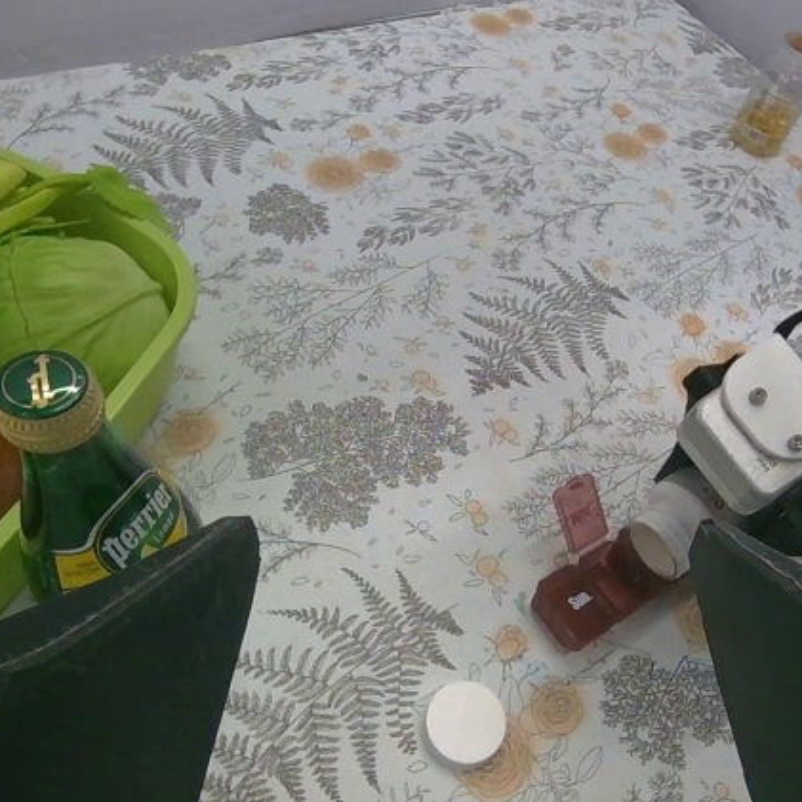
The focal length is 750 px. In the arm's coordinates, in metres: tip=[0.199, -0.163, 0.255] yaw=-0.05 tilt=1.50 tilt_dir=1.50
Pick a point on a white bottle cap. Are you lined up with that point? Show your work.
White bottle cap: at (465, 719)
Going straight down, the gripper lands at: (368, 787)
Gap right in the picture ≈ 0.043 m
Gap up in the picture ≈ 0.030 m
Picture right, in the arm's axes = (cos(yaw), sin(yaw)) = (cos(-0.05), sin(-0.05)) = (0.999, -0.050)
Picture up, in the arm's axes = (-sin(yaw), cos(yaw)) = (0.050, 0.999)
Move = gap right * picture right + gap up * picture up = 0.043 * (0.999, -0.050) + 0.030 * (0.050, 0.999) = (0.044, 0.028) m
Target = tip + move = (0.199, -0.163) + (0.044, 0.028) = (0.243, -0.135) m
Length of the move = sqrt(0.044^2 + 0.028^2) = 0.052 m
Lined up (within 0.02 m)? 0.052 >= 0.02, so no
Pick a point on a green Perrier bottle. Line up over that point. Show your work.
Green Perrier bottle: at (98, 507)
Going straight down, the gripper lands at: (368, 787)
Gap right in the picture ≈ -0.105 m
Gap up in the picture ≈ 0.053 m
Picture right, in the arm's axes = (cos(yaw), sin(yaw)) = (cos(-0.05), sin(-0.05)) = (0.999, -0.050)
Picture up, in the arm's axes = (-sin(yaw), cos(yaw)) = (0.050, 0.999)
Move = gap right * picture right + gap up * picture up = -0.105 * (0.999, -0.050) + 0.053 * (0.050, 0.999) = (-0.102, 0.058) m
Target = tip + move = (0.199, -0.163) + (-0.102, 0.058) = (0.097, -0.105) m
Length of the move = sqrt((-0.102)^2 + 0.058^2) = 0.117 m
Already lined up (within 0.02 m)? 0.117 >= 0.02, so no
